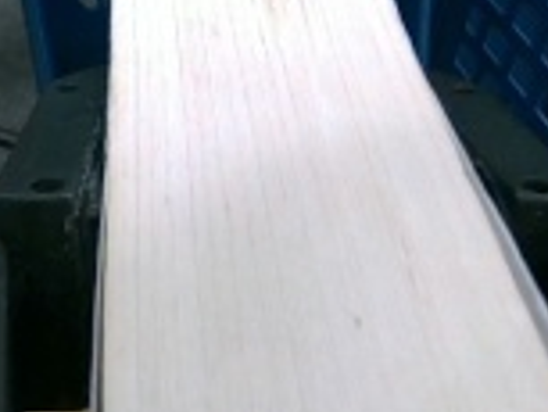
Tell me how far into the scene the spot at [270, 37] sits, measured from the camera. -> 94mm.
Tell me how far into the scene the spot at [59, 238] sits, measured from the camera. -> 75mm.
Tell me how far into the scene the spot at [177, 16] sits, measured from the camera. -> 94mm.
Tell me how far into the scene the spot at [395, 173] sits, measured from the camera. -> 86mm.
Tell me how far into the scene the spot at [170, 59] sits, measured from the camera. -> 91mm.
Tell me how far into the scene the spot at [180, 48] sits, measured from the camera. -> 92mm.
